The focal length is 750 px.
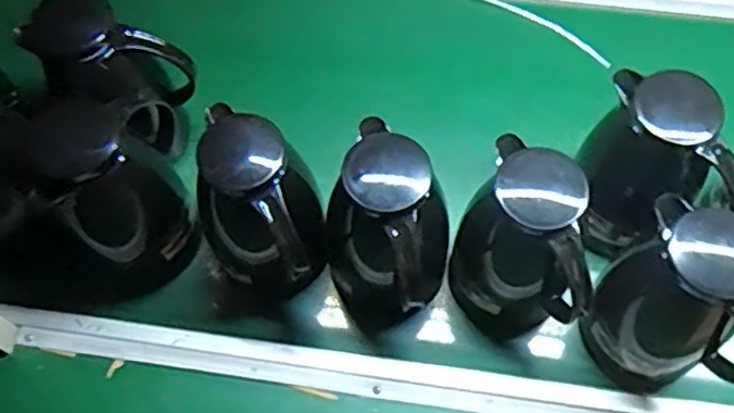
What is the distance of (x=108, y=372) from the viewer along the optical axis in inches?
31.25

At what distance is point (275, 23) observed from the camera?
1.083 metres

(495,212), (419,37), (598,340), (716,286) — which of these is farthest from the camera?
(419,37)

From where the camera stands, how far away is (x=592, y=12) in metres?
1.009

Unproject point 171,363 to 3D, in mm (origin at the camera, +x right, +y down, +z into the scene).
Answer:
(-208, 167, 794)

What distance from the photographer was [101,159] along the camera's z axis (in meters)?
0.661

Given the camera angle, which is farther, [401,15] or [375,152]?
[401,15]

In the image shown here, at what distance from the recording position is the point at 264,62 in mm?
1114

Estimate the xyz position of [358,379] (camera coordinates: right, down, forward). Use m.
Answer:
(-0.008, 0.180, 0.778)

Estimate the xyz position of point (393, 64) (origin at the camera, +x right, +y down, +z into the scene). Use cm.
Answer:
(3.7, -19.8, 104.2)

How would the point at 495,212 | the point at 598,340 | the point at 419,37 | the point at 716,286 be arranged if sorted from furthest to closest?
the point at 419,37
the point at 598,340
the point at 495,212
the point at 716,286

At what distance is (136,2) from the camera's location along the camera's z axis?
1.077m

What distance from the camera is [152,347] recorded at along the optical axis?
2.634ft

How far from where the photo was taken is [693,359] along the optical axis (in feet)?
2.300

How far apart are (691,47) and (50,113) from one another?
787 mm

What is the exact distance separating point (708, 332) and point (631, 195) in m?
0.158

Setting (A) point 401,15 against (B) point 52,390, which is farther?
(A) point 401,15

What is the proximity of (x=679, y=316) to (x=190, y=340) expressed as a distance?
0.489 metres

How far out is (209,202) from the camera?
709 mm

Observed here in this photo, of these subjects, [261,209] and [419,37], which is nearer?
[261,209]

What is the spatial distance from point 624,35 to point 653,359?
0.464 metres

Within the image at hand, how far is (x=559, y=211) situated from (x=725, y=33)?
0.518 metres

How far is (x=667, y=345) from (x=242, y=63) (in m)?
0.719
